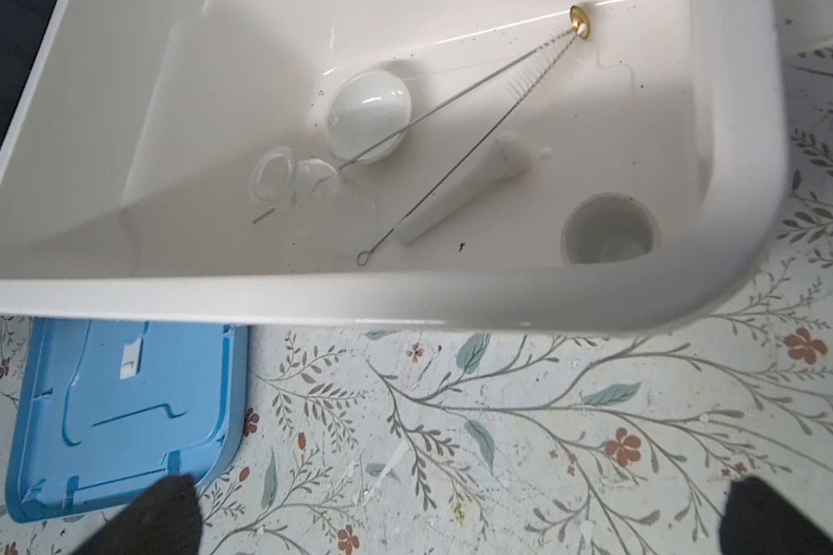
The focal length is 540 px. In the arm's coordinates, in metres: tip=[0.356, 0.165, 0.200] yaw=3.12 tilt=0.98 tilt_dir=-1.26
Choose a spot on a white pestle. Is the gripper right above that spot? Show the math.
White pestle: at (502, 163)
Where the gripper would land: (635, 480)
Offset right in the image ≈ -0.053 m
Offset up in the image ≈ 0.161 m
Image right, in the arm's axes = (cos(yaw), sin(yaw)) = (cos(3.12), sin(3.12)) = (-1.000, 0.022)
Image up, in the arm's axes = (-sin(yaw), cos(yaw)) = (-0.022, -1.000)
Move = offset right × image right + offset up × image up = -0.053 × (-1.000, 0.022) + 0.161 × (-0.022, -1.000) = (0.049, -0.162) m
Target = tip + move = (0.356, 0.165) + (0.049, -0.162) = (0.405, 0.003) m
Distance to move = √(0.049² + (-0.162)²) = 0.169 m
Lined up (within 0.02 m)? 0.169 ≥ 0.02, so no
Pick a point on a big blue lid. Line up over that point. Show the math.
Big blue lid: at (133, 394)
Where the gripper would land: (635, 480)
Offset right in the image ≈ -0.370 m
Offset up in the image ≈ 0.055 m
Image right, in the arm's axes = (cos(yaw), sin(yaw)) = (cos(3.12), sin(3.12)) = (-1.000, 0.022)
Image up, in the arm's axes = (-sin(yaw), cos(yaw)) = (-0.022, -1.000)
Move = offset right × image right + offset up × image up = -0.370 × (-1.000, 0.022) + 0.055 × (-0.022, -1.000) = (0.369, -0.063) m
Target = tip + move = (0.356, 0.165) + (0.369, -0.063) = (0.725, 0.102) m
Distance to move = √(0.369² + (-0.063)²) = 0.374 m
Lined up before moving (within 0.02 m)? 0.374 ≥ 0.02, so no
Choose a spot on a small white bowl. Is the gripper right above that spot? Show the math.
Small white bowl: at (369, 113)
Where the gripper would land: (635, 480)
Offset right in the image ≈ -0.146 m
Offset up in the image ≈ 0.214 m
Image right, in the arm's axes = (cos(yaw), sin(yaw)) = (cos(3.12), sin(3.12)) = (-1.000, 0.022)
Image up, in the arm's axes = (-sin(yaw), cos(yaw)) = (-0.022, -1.000)
Move = offset right × image right + offset up × image up = -0.146 × (-1.000, 0.022) + 0.214 × (-0.022, -1.000) = (0.141, -0.217) m
Target = tip + move = (0.356, 0.165) + (0.141, -0.217) = (0.497, -0.052) m
Distance to move = √(0.141² + (-0.217)²) = 0.259 m
Lined up (within 0.02 m)? 0.259 ≥ 0.02, so no
